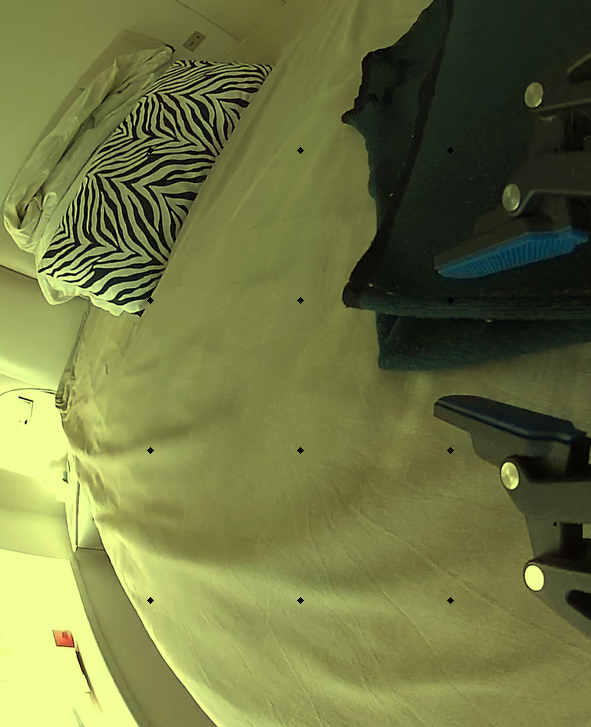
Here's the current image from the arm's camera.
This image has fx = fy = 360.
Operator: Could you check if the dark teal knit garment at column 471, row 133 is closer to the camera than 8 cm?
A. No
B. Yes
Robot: A.
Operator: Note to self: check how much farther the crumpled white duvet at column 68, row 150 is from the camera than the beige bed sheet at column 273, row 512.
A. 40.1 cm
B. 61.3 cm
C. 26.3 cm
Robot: A.
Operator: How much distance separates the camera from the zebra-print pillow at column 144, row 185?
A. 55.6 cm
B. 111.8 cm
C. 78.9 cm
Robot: A.
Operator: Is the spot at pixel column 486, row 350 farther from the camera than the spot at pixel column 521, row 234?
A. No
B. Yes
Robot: B.
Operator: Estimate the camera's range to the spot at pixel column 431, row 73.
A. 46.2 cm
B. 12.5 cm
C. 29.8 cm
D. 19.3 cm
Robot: D.
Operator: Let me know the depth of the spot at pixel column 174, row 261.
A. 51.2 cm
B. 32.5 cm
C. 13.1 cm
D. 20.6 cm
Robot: A.
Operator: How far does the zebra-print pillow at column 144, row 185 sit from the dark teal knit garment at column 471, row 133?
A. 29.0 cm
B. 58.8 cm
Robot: B.
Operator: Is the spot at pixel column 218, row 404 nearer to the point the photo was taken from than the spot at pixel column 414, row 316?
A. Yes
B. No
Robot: B.
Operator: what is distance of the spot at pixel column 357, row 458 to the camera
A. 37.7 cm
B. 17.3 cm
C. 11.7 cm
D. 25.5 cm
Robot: B.
